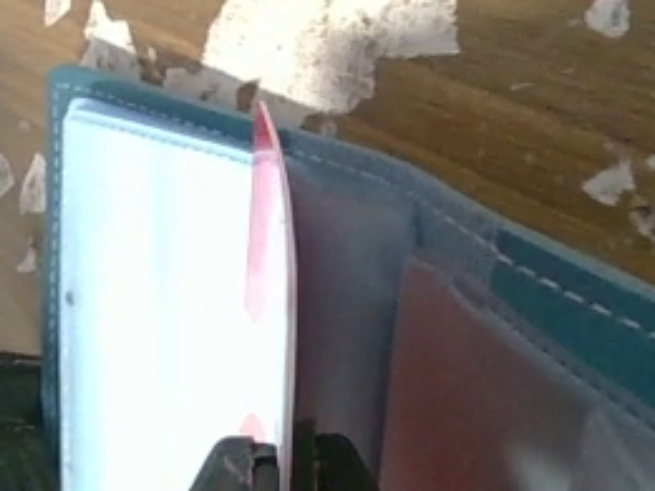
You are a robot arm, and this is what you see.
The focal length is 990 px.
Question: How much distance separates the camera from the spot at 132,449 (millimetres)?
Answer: 147 mm

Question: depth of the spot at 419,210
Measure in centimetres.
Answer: 10.8 cm

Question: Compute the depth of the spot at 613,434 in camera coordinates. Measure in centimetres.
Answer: 9.0 cm

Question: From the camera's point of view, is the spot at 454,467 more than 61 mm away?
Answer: yes

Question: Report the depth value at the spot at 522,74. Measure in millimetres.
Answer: 100 mm

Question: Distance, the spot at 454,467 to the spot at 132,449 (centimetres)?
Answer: 5.9 cm

